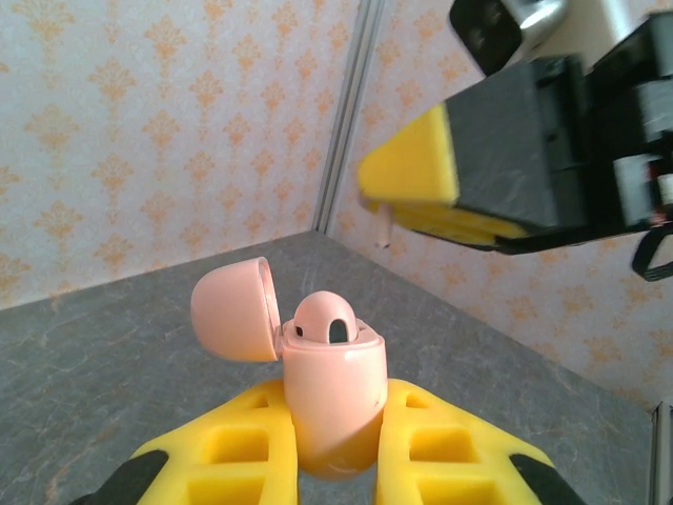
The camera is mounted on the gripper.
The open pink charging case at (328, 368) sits 7.1 cm from the camera.
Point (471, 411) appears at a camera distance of 54.2 cm.
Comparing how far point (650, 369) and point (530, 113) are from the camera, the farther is point (650, 369).
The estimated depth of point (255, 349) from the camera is 7.4 cm.
